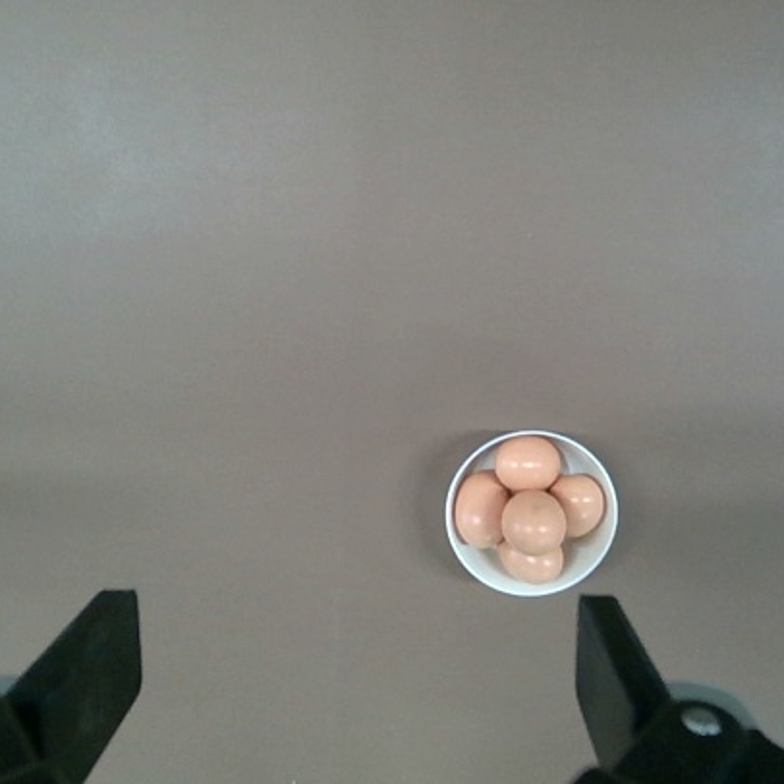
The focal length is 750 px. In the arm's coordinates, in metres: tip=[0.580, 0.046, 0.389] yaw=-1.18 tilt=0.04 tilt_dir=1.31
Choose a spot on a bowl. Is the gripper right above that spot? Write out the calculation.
Bowl: pixel (584, 553)
Spot straight below the gripper: (411, 372)
Error right in the picture ≈ 0.119 m
Error up in the picture ≈ -0.124 m
Picture right, in the arm's axes = (cos(yaw), sin(yaw)) = (cos(-1.18), sin(-1.18)) = (0.381, -0.925)
Picture up, in the arm's axes = (-sin(yaw), cos(yaw)) = (0.925, 0.381)
Move = error right × picture right + error up × picture up = 0.119 × (0.381, -0.925) + (-0.124) × (0.925, 0.381) = (-0.069, -0.157) m
New position = tip + move = (0.580, 0.046) + (-0.069, -0.157) = (0.511, -0.111) m
Distance to move = √((-0.069)² + (-0.157)²) = 0.171 m
Lined up (within 0.02 m)? 0.171 ≥ 0.02, so no
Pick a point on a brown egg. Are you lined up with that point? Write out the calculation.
Brown egg: pixel (479, 495)
Spot straight below the gripper: (411, 372)
Error right in the picture ≈ 0.047 m
Error up in the picture ≈ -0.080 m
Picture right, in the arm's axes = (cos(yaw), sin(yaw)) = (cos(-1.18), sin(-1.18)) = (0.381, -0.925)
Picture up, in the arm's axes = (-sin(yaw), cos(yaw)) = (0.925, 0.381)
Move = error right × picture right + error up × picture up = 0.047 × (0.381, -0.925) + (-0.080) × (0.925, 0.381) = (-0.056, -0.074) m
New position = tip + move = (0.580, 0.046) + (-0.056, -0.074) = (0.524, -0.028) m
Distance to move = √((-0.056)² + (-0.074)²) = 0.093 m
Lined up (within 0.02 m)? 0.093 ≥ 0.02, so no
